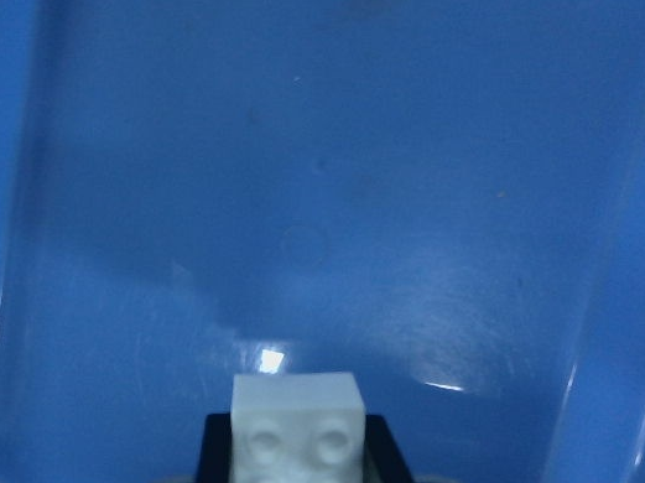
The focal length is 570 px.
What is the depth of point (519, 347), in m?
0.209
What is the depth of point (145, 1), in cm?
19.2
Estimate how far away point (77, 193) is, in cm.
20.1
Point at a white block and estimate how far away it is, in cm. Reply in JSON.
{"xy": [297, 425], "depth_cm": 13.9}
